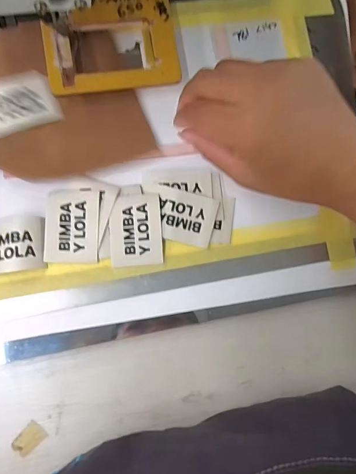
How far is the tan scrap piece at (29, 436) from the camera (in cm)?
28.0
